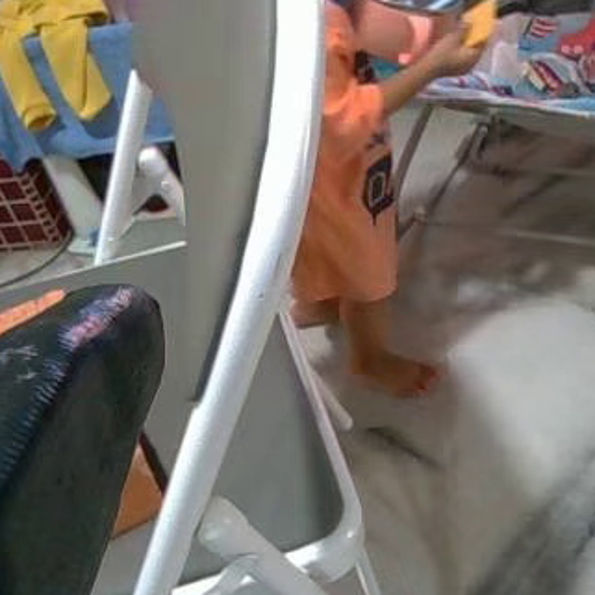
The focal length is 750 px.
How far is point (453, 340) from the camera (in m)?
1.124
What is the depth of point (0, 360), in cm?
7.2
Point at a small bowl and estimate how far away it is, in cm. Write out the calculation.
Position in the image: (399, 30)
Edges: (353, 14), (458, 14)
Size in pixels = 458 − 353 = 105 px
Physical size ≈ 11.4 cm
Distance from the camera = focal length × physical size ÷ size in pixels = 750 × 11.4 ÷ 105 = 81.4 cm
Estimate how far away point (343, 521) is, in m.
0.516
